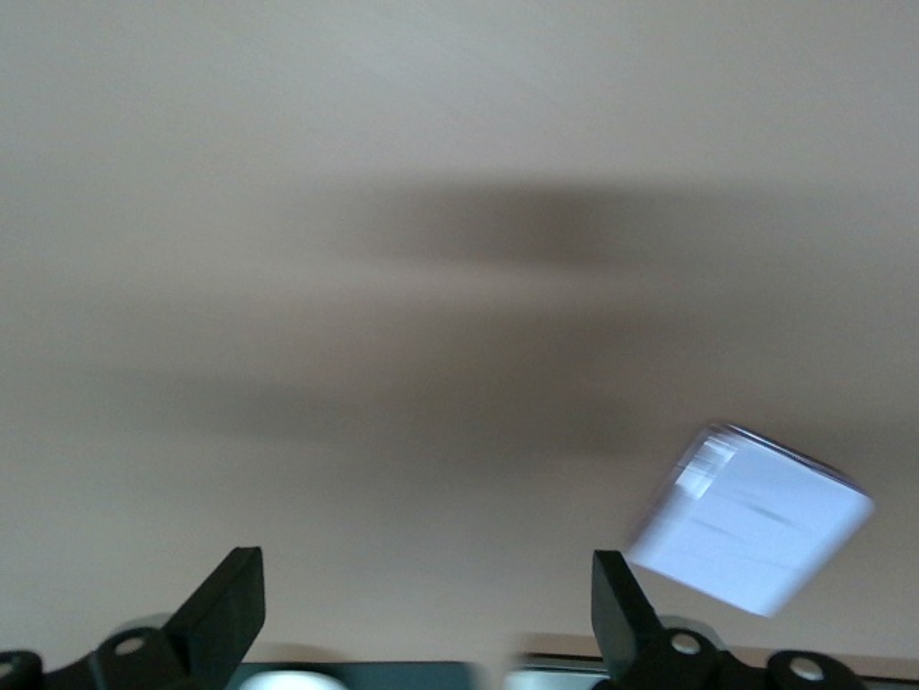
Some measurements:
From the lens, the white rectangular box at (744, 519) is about 0.260 metres away.
